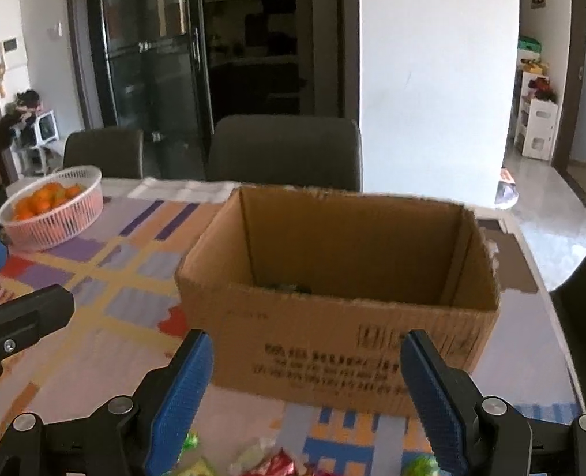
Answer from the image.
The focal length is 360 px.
What's the distance to the spot at pixel x=45, y=0 from the camera position in feet? Answer in JSON.
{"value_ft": 4.4}
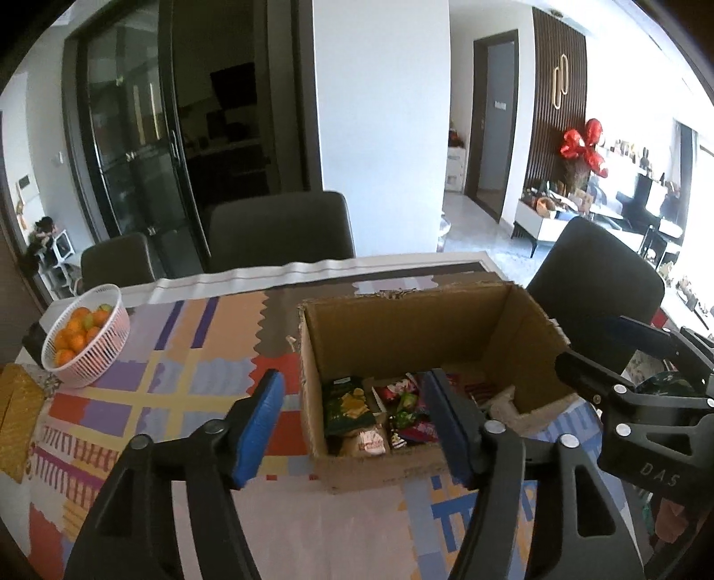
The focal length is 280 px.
What's the distance to the spot at pixel x=400, y=457 from the camera position in feet? Answer in JSON.
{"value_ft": 0.5}
